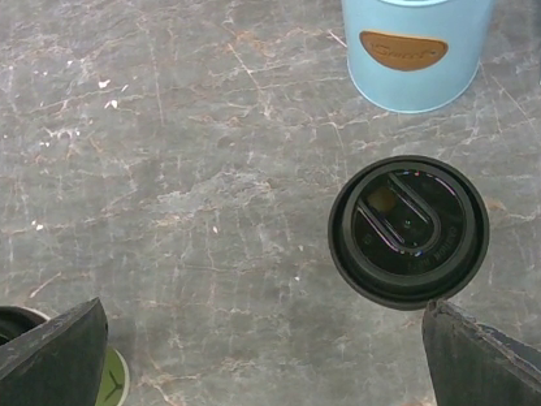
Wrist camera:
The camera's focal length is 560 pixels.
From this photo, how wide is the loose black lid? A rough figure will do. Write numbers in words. Nine centimetres
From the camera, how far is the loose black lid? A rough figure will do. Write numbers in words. Thirty-one centimetres
